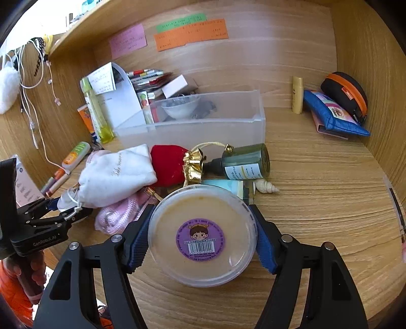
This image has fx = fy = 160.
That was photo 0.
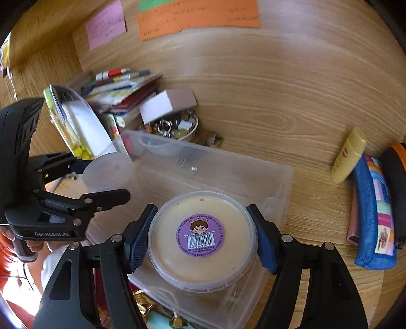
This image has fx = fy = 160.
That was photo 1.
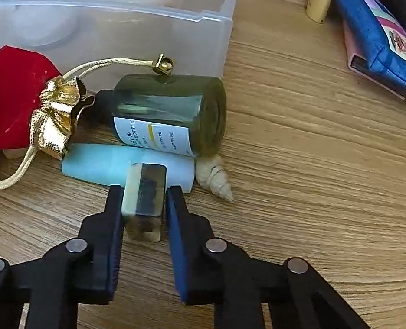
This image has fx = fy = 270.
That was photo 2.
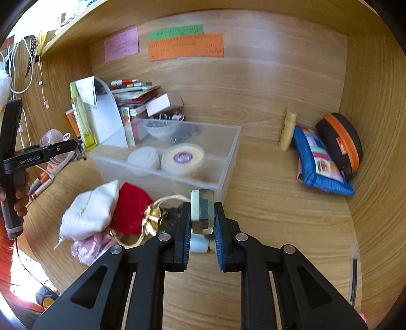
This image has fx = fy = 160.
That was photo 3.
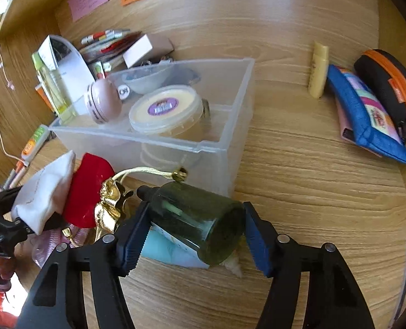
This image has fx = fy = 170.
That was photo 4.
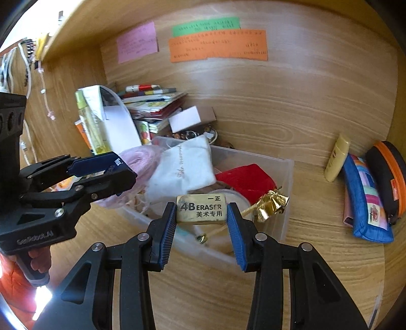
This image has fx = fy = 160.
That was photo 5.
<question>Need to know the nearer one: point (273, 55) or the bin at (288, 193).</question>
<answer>bin at (288, 193)</answer>
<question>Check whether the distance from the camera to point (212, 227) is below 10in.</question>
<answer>Yep</answer>
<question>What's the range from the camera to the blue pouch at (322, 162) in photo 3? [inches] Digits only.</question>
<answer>8.6</answer>
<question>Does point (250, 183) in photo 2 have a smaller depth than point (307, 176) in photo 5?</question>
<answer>Yep</answer>
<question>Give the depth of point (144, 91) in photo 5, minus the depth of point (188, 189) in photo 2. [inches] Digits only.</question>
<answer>7.1</answer>
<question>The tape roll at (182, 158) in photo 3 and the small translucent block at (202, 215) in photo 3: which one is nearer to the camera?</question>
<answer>small translucent block</answer>
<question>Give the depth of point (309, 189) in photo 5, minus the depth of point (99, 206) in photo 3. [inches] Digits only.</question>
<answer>2.9</answer>
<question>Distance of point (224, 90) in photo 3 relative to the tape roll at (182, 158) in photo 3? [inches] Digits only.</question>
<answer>9.3</answer>
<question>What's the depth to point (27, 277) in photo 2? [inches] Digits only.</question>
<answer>2.5</answer>
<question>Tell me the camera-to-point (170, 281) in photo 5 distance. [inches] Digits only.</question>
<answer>6.3</answer>
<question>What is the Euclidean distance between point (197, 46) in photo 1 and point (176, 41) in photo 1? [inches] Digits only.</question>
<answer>1.5</answer>
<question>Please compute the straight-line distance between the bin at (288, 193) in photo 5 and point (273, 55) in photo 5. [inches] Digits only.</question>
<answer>9.4</answer>
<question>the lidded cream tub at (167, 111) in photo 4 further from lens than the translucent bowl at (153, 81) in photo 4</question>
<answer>Nope</answer>
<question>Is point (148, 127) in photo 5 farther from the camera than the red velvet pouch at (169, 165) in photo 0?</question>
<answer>Yep</answer>
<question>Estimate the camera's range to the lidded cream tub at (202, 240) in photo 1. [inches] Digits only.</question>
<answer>3.4</answer>
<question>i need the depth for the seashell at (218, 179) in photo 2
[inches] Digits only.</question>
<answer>5.4</answer>
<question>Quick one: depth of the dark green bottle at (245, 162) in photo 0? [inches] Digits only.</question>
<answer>6.7</answer>
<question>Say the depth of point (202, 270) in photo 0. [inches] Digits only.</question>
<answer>3.1</answer>
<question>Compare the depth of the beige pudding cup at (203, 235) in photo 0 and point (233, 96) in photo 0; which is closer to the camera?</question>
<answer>beige pudding cup at (203, 235) in photo 0</answer>
